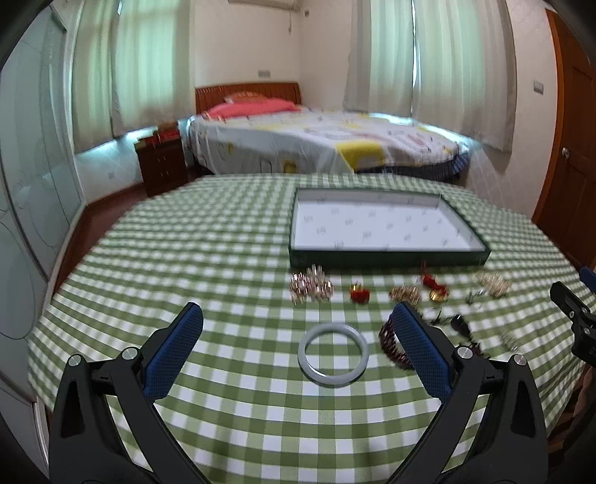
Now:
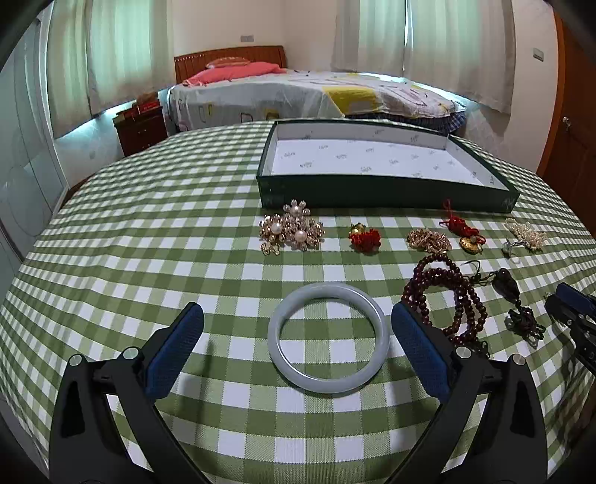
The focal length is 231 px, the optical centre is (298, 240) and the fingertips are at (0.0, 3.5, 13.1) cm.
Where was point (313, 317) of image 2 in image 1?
[324, 342]
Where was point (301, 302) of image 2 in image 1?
[317, 333]
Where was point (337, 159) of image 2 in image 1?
[345, 225]
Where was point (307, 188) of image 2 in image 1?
[322, 256]
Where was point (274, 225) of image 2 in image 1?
[300, 282]
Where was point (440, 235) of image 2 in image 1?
[413, 291]
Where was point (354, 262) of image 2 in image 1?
[351, 309]
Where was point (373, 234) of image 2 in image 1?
[364, 293]
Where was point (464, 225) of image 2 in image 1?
[434, 282]
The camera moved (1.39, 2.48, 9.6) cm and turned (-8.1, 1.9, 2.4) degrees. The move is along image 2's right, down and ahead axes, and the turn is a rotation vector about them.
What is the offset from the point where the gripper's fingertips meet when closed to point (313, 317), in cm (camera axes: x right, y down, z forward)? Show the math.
Match in image 1: (324, 342)
Lens distortion: too large to triangulate
Depth by eye ≈ 13.5 cm
Right of the camera ≈ 0.9 cm
Down from the camera ≈ 4.7 cm
Offset = (right, down, depth) - fingertips = (0.9, 4.7, 13.5) - (0.0, 3.5, 13.1) = (0.9, 1.2, 0.4) cm
Between the fingers? maybe
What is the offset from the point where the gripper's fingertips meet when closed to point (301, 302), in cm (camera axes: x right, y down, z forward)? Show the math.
Match in image 1: (317, 333)
Lens distortion: too large to triangulate
Depth by eye ≈ 14.0 cm
Right of the camera = (x - centre x) * depth / focal length = (301 - 298) * 14.0 / 231 = 0.2 cm
Down from the camera = (y - centre y) * depth / focal length = (302 - 240) * 14.0 / 231 = 3.8 cm
Offset = (right, down, depth) - fingertips = (0.2, 3.8, 14.0) - (0.0, 3.5, 13.1) = (0.2, 0.3, 0.9) cm
Between the fingers? maybe
